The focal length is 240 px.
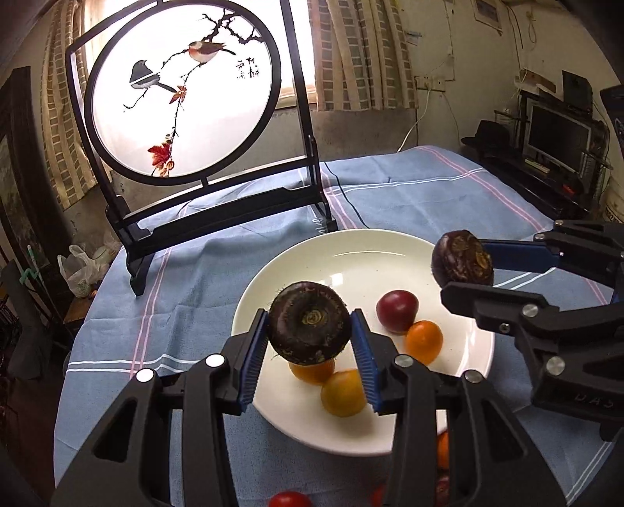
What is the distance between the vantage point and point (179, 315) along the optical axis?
0.872 ft

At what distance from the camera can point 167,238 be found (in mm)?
361

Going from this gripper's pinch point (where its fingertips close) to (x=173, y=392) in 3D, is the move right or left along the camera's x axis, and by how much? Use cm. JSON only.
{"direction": "left", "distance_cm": 4.6}

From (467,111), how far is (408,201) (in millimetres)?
1097

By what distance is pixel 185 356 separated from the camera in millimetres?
228

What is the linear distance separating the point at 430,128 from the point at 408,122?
0.430ft

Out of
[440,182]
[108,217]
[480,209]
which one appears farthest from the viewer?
[440,182]

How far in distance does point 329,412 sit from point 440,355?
116 mm

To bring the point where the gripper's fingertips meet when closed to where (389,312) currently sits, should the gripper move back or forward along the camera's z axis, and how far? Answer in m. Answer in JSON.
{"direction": "forward", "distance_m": 0.072}

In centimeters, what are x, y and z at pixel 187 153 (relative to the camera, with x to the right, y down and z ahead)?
(-17.6, -14.9, 29.3)

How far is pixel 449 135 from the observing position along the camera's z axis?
38.97 inches

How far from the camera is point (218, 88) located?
0.833 ft

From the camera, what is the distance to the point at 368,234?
11.82 inches

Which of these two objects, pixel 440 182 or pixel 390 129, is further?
pixel 390 129

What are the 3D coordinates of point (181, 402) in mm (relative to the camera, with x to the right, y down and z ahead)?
(-43, 49, 62)

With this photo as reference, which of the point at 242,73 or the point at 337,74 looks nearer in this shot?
the point at 242,73

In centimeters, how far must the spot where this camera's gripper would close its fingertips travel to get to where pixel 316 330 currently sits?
2.3

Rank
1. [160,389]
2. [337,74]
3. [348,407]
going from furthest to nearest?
[337,74] > [348,407] > [160,389]

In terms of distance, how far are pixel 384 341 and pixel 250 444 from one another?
163 millimetres

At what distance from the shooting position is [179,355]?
0.747 feet

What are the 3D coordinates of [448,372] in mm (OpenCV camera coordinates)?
(126, 104, 170)

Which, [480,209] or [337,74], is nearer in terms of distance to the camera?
[480,209]

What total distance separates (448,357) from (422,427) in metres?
0.177

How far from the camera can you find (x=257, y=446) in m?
0.153

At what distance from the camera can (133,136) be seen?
0.794 ft

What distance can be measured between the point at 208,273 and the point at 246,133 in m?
0.213

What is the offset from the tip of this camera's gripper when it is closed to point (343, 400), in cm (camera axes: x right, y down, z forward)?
(2.6, 6.9, 1.8)
